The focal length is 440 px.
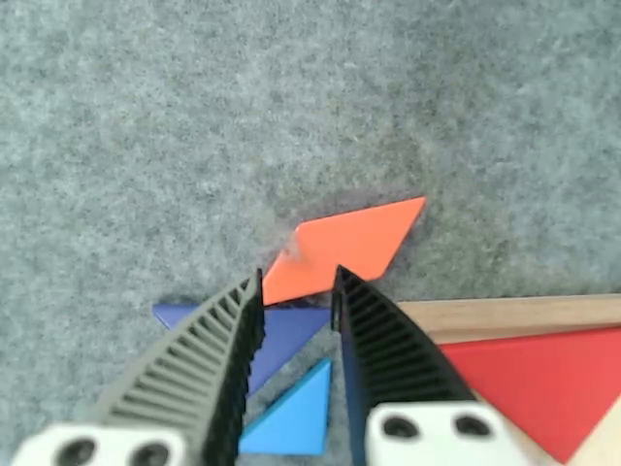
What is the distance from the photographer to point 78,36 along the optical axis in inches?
6.18

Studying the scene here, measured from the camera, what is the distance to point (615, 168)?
17.8cm

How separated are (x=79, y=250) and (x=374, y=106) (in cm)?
12.0

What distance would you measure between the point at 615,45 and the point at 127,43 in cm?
19.0

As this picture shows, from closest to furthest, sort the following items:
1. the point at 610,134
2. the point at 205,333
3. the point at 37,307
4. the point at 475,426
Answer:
the point at 475,426
the point at 205,333
the point at 37,307
the point at 610,134

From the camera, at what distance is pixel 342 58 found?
16.6 cm

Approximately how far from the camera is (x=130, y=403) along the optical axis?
0.081m

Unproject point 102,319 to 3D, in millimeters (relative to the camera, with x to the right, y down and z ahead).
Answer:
(-74, 31, 158)

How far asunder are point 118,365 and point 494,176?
0.521 feet

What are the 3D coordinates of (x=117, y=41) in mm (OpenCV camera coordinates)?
(-68, -69, 158)

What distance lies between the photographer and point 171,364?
0.301 feet

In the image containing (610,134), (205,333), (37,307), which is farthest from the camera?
(610,134)

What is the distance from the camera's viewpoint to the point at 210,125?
16.1 cm

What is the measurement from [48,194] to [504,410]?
0.597 feet

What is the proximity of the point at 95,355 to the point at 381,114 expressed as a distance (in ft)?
0.454

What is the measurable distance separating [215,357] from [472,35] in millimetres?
153

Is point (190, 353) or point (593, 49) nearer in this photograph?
point (190, 353)

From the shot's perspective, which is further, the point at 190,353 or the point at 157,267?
the point at 157,267

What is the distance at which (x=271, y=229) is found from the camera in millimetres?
163

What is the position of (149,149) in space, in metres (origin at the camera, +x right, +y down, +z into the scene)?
(-0.057, -0.030, 0.158)

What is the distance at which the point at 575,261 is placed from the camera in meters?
0.177

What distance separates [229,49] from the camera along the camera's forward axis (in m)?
0.162
